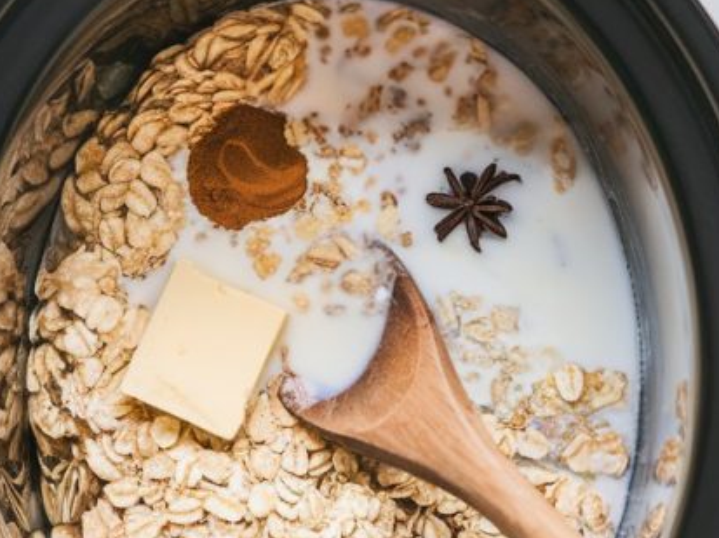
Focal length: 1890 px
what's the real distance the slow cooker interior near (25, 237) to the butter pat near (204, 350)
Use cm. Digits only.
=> 7
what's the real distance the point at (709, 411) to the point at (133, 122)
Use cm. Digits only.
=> 20
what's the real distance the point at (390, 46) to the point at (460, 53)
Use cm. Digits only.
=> 2
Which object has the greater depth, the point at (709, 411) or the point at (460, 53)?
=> point at (460, 53)
